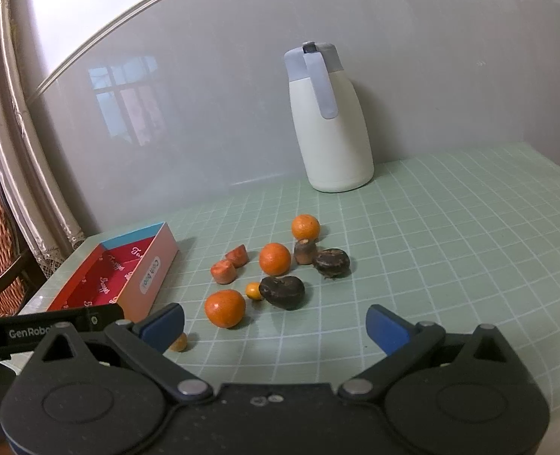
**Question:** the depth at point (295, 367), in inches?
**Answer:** ~8.3 in

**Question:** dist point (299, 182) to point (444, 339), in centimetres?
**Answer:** ~52.2 cm

